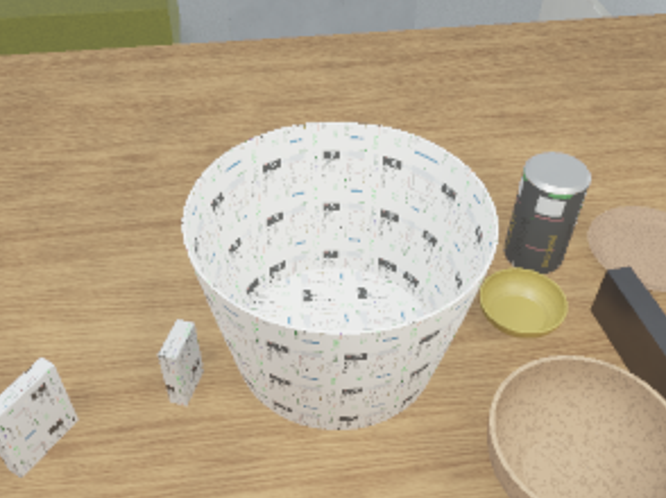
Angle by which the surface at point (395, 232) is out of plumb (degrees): 10
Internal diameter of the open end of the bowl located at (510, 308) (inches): 3.3
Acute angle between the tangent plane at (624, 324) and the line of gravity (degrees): 0
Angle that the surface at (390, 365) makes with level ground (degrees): 80
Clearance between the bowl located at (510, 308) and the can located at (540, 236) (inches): 0.7
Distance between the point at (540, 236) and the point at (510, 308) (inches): 3.2
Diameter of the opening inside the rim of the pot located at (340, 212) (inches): 10.0
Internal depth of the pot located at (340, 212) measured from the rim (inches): 6.6
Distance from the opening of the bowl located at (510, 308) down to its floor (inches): 0.9
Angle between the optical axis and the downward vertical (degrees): 46
